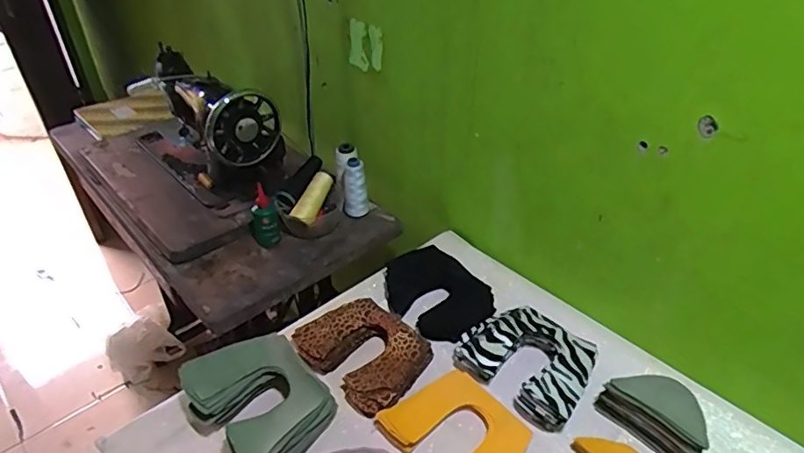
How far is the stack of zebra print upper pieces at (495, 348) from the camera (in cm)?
71.6
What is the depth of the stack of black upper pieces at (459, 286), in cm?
82.8
